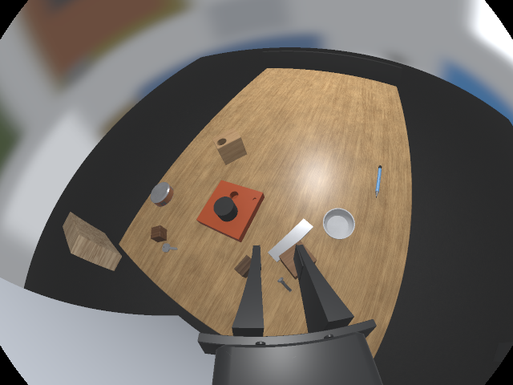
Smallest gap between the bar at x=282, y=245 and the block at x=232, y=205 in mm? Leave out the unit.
74
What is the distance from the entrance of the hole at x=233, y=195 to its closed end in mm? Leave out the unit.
21
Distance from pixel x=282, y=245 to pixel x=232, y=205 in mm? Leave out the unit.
154
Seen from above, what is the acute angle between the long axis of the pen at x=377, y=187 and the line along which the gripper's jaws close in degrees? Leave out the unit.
62
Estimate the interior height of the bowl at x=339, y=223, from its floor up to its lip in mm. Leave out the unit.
18
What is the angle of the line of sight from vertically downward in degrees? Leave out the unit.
35
